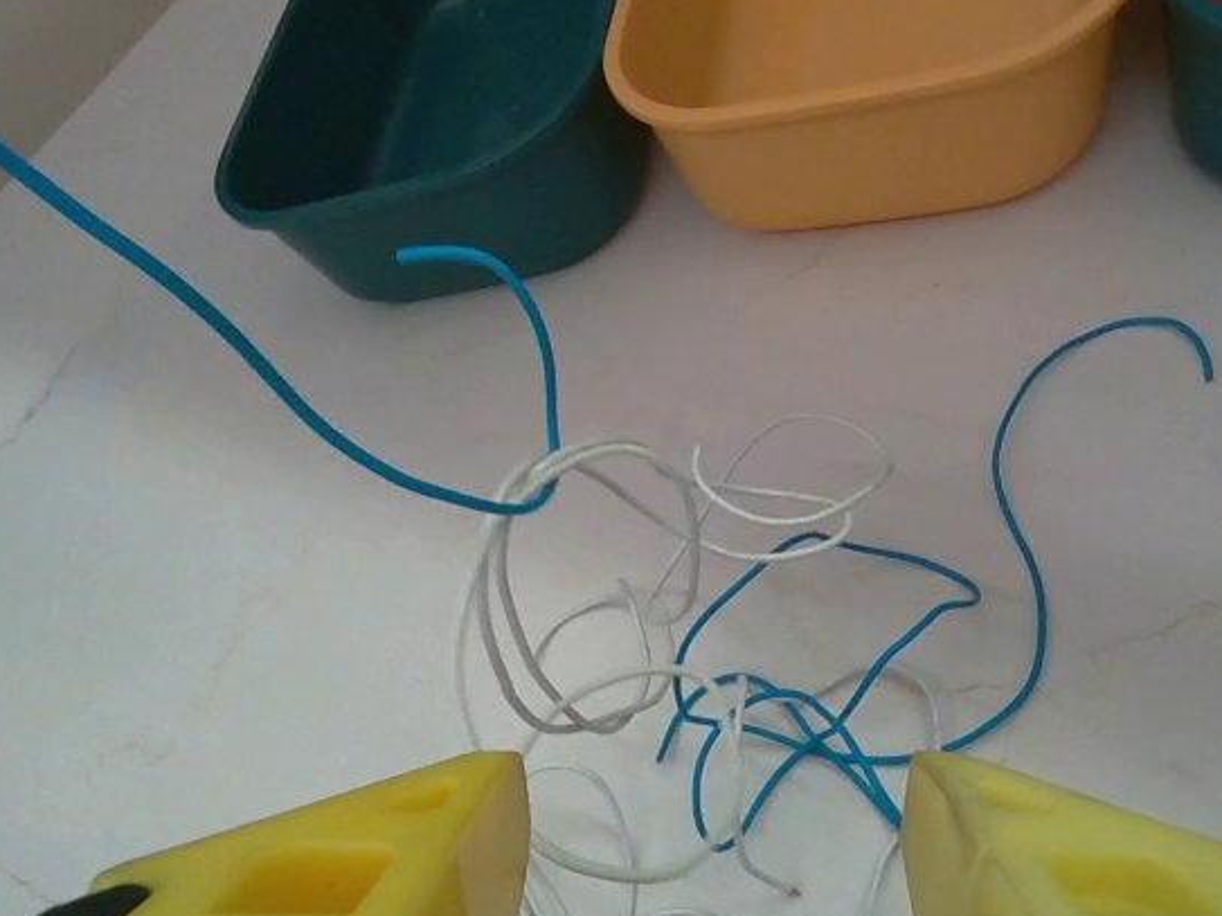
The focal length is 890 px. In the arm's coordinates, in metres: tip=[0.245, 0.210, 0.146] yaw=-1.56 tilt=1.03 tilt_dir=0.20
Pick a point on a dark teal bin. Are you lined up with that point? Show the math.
Dark teal bin: at (430, 104)
Going straight down, the gripper lands at: (893, 908)
Gap right in the picture ~ -0.185 m
Gap up in the picture ~ 0.356 m
Picture right, in the arm's axes = (cos(yaw), sin(yaw)) = (cos(-1.56), sin(-1.56)) = (0.011, -1.000)
Picture up, in the arm's axes = (-sin(yaw), cos(yaw)) = (1.000, 0.011)
Move = gap right * picture right + gap up * picture up = -0.185 * (0.011, -1.000) + 0.356 * (1.000, 0.011) = (0.354, 0.189) m
Target = tip + move = (0.245, 0.210) + (0.354, 0.189) = (0.599, 0.399) m
Distance to move = sqrt(0.354**2 + 0.189**2) = 0.401 m
Lined up (within 0.02 m)? 0.401 >= 0.02, so no
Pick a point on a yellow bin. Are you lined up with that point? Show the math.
Yellow bin: at (950, 111)
Going straight down, the gripper lands at: (893, 908)
Gap right in the picture ~ 0.044 m
Gap up in the picture ~ 0.195 m
Picture right, in the arm's axes = (cos(yaw), sin(yaw)) = (cos(-1.56), sin(-1.56)) = (0.011, -1.000)
Picture up, in the arm's axes = (-sin(yaw), cos(yaw)) = (1.000, 0.011)
Move = gap right * picture right + gap up * picture up = 0.044 * (0.011, -1.000) + 0.195 * (1.000, 0.011) = (0.195, -0.042) m
Target = tip + move = (0.245, 0.210) + (0.195, -0.042) = (0.440, 0.168) m
Distance to move = sqrt(0.195**2 + (-0.042)**2) = 0.199 m
Lined up (within 0.02 m)? 0.199 >= 0.02, so no
